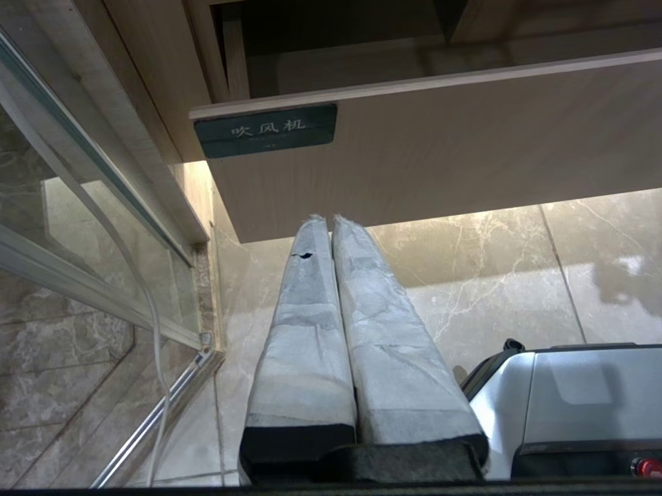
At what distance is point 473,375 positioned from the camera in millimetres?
483

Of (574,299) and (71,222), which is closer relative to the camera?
(71,222)

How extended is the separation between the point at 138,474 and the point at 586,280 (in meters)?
0.727

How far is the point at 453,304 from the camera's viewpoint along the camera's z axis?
0.698 m

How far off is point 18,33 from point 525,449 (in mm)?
516

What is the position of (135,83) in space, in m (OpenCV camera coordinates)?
(-0.167, -0.140, 0.357)

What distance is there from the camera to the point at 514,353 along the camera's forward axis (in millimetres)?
454

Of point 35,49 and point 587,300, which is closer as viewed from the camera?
point 35,49

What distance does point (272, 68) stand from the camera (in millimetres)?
447

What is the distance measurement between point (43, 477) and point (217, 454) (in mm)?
226

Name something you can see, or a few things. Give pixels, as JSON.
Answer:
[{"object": "dark label", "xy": [265, 129]}]

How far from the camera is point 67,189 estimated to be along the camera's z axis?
0.885 ft

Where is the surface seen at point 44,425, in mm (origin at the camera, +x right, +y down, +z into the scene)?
(-387, 240, 545)

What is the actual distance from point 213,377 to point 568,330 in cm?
54.2

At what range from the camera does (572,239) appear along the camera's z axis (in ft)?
2.449

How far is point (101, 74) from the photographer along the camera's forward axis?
29.9 cm

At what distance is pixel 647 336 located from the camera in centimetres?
70.4

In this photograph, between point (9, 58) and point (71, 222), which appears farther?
point (71, 222)
